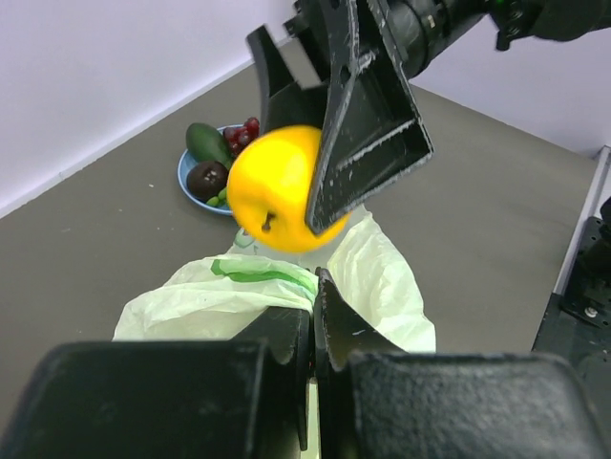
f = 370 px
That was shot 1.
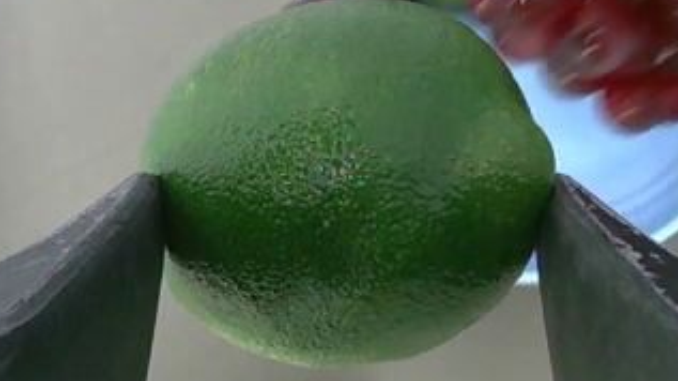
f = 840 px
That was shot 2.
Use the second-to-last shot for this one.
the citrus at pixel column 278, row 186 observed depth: 19.8 cm
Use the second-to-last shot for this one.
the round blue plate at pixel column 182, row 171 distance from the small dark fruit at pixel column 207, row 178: 8.0 cm
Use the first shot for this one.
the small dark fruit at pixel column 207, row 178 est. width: 6.2 cm
